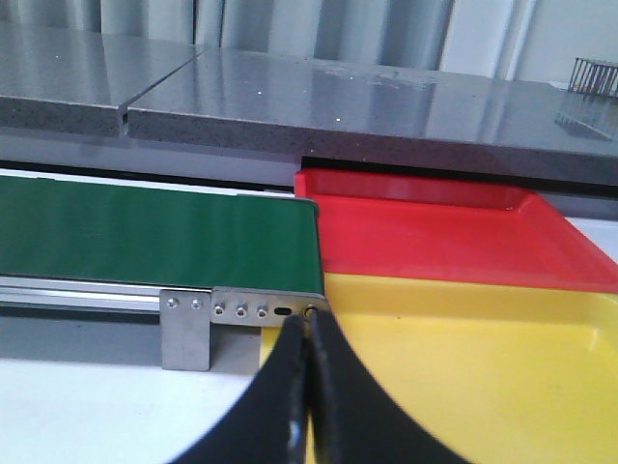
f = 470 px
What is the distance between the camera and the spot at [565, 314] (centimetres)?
43.3
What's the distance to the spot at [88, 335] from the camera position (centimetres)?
36.8
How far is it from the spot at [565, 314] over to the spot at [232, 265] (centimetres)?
30.5
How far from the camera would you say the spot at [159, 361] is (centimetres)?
35.2
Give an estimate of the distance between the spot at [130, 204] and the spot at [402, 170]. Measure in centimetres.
37.0
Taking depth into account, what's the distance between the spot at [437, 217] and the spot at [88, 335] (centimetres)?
42.7
